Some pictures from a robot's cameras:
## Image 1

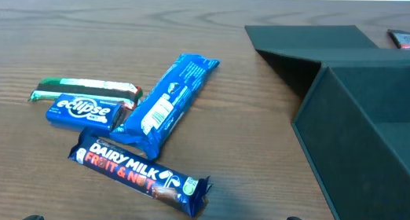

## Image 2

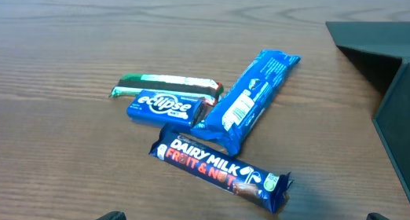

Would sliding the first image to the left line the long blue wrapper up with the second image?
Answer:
No.
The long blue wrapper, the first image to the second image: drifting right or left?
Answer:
Right.
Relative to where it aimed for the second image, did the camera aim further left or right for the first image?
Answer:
Right.
